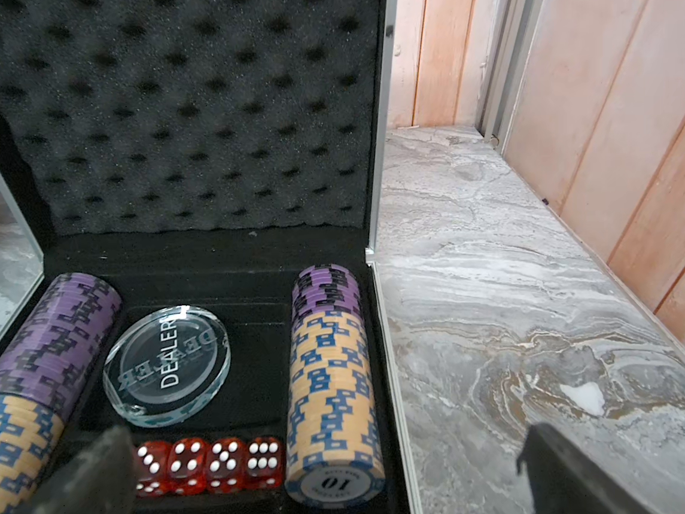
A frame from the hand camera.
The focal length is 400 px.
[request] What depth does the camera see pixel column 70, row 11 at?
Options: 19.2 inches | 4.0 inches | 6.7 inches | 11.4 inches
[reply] 6.7 inches
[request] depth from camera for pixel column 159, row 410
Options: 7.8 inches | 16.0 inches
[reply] 7.8 inches
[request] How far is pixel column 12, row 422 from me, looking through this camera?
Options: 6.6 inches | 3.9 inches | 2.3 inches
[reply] 6.6 inches
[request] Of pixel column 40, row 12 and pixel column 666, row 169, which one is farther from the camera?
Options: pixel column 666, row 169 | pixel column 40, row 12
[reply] pixel column 666, row 169
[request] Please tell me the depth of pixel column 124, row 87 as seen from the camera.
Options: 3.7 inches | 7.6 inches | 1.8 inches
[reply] 7.6 inches
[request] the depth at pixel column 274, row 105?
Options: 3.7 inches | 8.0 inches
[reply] 8.0 inches
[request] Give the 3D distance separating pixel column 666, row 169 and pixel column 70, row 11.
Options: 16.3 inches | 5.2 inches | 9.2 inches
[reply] 16.3 inches
